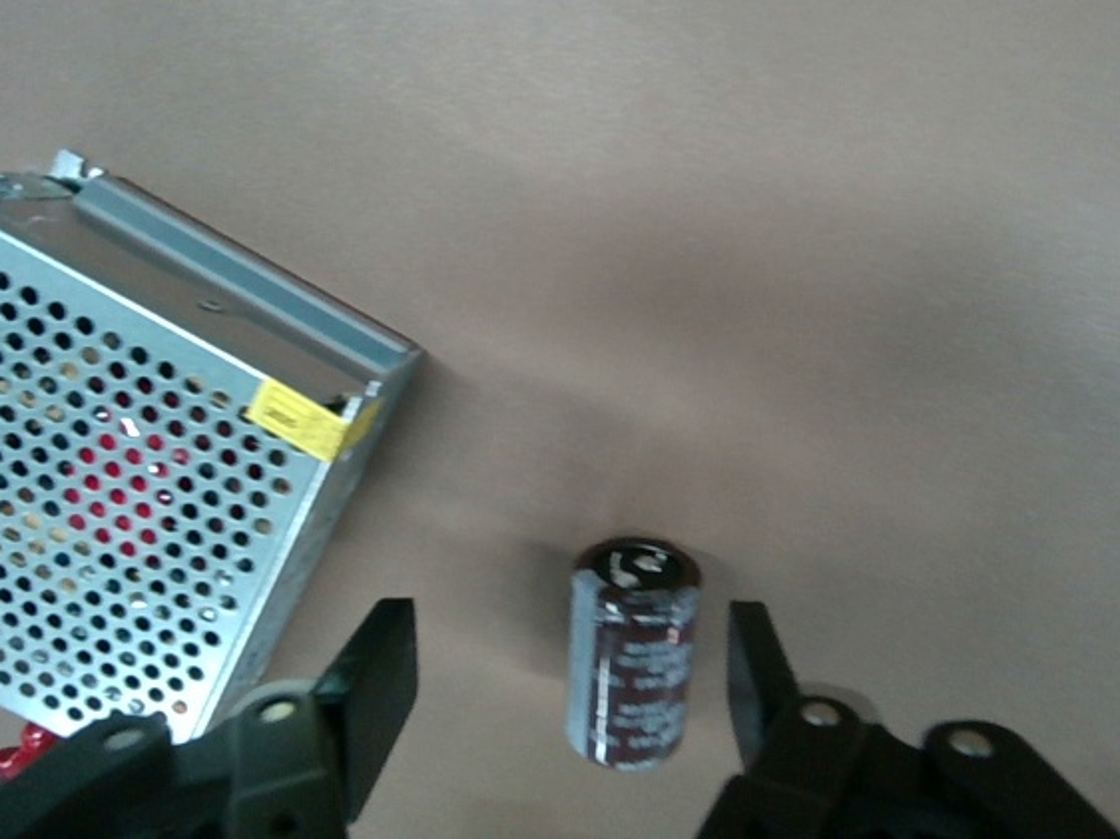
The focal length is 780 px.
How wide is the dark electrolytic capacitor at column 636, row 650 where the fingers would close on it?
1.1 inches.
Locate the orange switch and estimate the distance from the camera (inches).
Not found.
